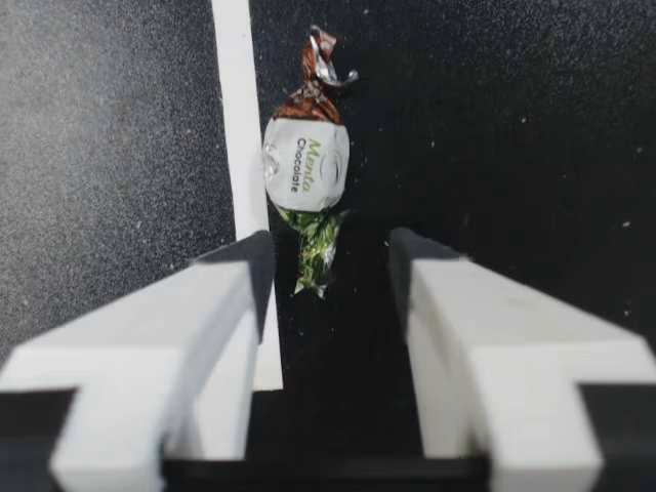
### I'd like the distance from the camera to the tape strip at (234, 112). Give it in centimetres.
16.1 centimetres or so.

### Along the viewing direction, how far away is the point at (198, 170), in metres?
0.163 metres.

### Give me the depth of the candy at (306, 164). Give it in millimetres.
I'd estimate 154 millimetres.

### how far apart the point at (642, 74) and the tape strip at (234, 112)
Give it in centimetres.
Roughly 9.9 centimetres in a straight line.

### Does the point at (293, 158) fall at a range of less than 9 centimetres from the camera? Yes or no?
no

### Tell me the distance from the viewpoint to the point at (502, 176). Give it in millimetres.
Around 161 millimetres.

